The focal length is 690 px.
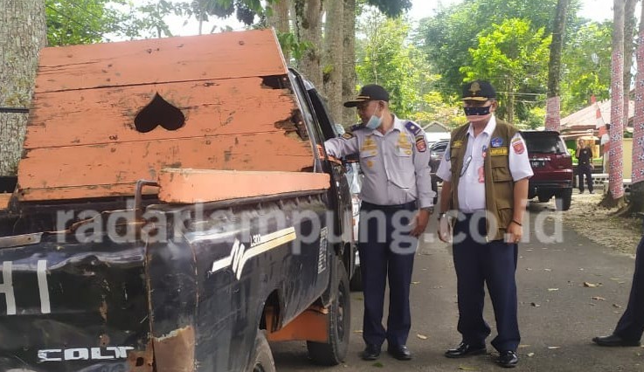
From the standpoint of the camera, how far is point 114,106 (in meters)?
3.99

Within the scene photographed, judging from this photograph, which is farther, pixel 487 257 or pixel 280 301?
pixel 487 257

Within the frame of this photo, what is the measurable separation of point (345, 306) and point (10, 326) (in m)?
3.35

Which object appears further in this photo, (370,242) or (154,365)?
(370,242)

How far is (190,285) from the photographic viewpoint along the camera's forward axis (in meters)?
1.89

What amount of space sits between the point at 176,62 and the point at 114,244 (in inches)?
93.8

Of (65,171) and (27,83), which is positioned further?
(27,83)

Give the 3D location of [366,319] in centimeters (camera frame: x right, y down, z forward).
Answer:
(33, 98, 505)

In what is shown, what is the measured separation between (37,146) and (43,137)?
6 cm

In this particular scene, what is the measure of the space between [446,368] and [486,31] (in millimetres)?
37161

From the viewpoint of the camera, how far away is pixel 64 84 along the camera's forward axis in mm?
4070

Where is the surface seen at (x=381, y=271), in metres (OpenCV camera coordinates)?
(0.43, 0.62, 5.05)

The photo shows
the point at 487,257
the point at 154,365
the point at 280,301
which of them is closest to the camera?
the point at 154,365

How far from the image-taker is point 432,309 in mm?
6781

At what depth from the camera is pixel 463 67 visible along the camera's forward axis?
37.1 metres

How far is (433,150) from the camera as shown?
789 inches

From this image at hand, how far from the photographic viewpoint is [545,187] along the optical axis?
1608 cm

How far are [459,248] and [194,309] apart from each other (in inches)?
135

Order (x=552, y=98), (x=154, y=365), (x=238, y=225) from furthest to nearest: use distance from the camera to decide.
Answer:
(x=552, y=98) > (x=238, y=225) > (x=154, y=365)

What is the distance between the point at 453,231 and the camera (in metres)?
5.05

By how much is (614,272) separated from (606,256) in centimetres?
134

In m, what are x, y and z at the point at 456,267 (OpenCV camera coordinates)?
(0.98, 0.60, 5.07)

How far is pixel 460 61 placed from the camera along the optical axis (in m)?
41.6
